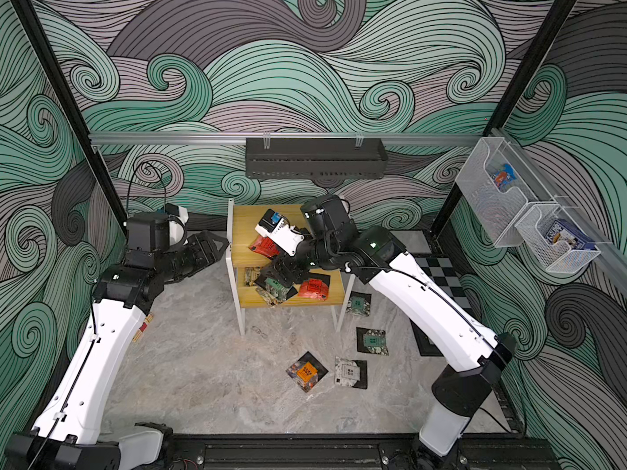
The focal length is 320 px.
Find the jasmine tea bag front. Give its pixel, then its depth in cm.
(359, 303), 102.2 cm
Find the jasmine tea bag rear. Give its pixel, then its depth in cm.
(368, 340), 94.7 cm
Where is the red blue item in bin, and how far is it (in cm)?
(508, 175), 84.3 cm
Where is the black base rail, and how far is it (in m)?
(324, 458), 0.766 m
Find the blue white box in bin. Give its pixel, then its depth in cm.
(567, 233), 66.7 cm
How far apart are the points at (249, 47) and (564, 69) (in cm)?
73.9
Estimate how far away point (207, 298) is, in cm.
105.1
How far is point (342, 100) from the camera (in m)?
0.905
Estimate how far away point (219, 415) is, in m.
0.818
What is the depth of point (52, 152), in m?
0.845
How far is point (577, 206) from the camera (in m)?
0.703
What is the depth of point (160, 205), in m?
1.183
